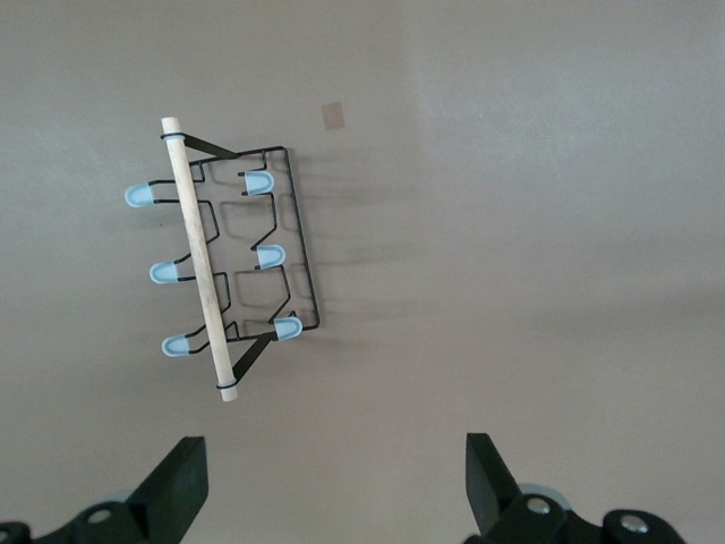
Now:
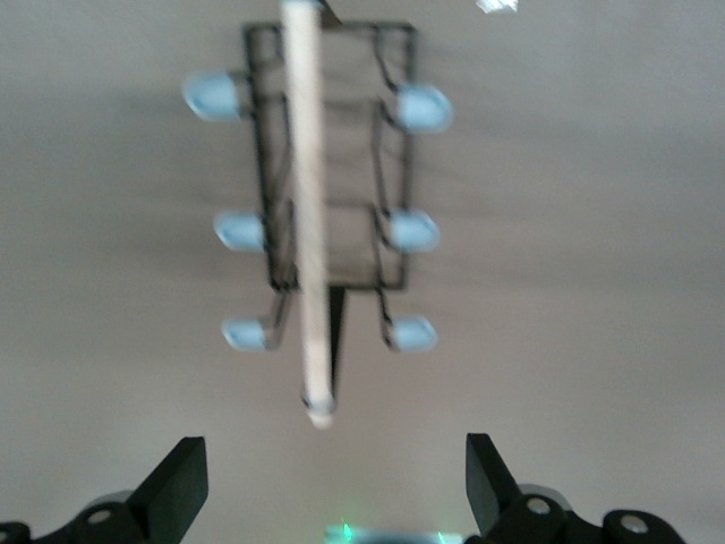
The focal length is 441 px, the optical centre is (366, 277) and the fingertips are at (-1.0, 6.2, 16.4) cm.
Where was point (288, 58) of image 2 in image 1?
[172, 166]
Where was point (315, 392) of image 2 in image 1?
[221, 375]
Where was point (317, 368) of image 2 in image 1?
[218, 354]
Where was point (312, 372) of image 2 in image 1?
[216, 359]
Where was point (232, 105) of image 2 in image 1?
[152, 199]
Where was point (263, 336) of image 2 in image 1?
[187, 344]
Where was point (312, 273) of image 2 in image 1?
[204, 286]
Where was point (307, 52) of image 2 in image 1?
[178, 159]
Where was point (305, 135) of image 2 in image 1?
[185, 203]
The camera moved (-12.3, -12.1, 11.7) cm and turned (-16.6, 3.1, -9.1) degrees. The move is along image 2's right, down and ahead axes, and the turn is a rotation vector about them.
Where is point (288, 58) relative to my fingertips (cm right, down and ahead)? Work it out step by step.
Match in image 1: (172, 166)
Lens distortion: small
Corrected for the turn = (172, 166) rotated by (16.6, -3.1, 9.1) degrees = (147, -29)
Shift in x = 147 − 288 = -141 px
Pixels from centre = 147 − 366 = -219 px
Depth = (focal length × move right − pixels from centre × move ahead) ÷ shift = (441 × (-12.3) − (-219) × 11.7) ÷ (-141) = (-5424.3 − (-2562.3)) ÷ (-141) = -2862 ÷ (-141) = 20.3 cm
Right of the camera = (x − centre x) × depth ÷ focal length = (288 − 366) × 20.3 ÷ 441 = -3.6 cm
Down from the camera = (y − centre y) × depth ÷ focal length = (58 − 277) × 20.3 ÷ 441 = -10.1 cm
From the fingertips = (right, down, depth) − fingertips = (-3.6, -10.1, 20.3) − (-1.0, 6.2, 16.4) = (-2.6, -16.3, 3.9) cm
Between the fingers? no
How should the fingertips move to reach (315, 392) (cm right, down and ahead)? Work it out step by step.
Match in image 1: (221, 375)
Lens distortion: small
Corrected for the turn = (221, 375) rotated by (16.6, -3.1, 9.1) degrees = (193, 221)
Shift in y = 221 − 392 = -171 px
Pixels from centre = 221 − 277 = -56 px
Depth = (focal length × move down − pixels from centre × move ahead) ÷ shift = (441 × (-12.1) − (-56) × 11.7) ÷ (-171) = (-5336.1 − (-655.2)) ÷ (-171) = -4680.9 ÷ (-171) = 27.4 cm
Right of the camera = (x − centre x) × depth ÷ focal length = (315 − 366) × 27.4 ÷ 441 = -3.2 cm
Down from the camera = (y − centre y) × depth ÷ focal length = (392 − 277) × 27.4 ÷ 441 = 7.1 cm
From the fingertips = (right, down, depth) − fingertips = (-3.2, 7.1, 27.4) − (-1.0, 6.2, 16.4) = (-2.2, 0.9, 11.0) cm
Between the fingers? no
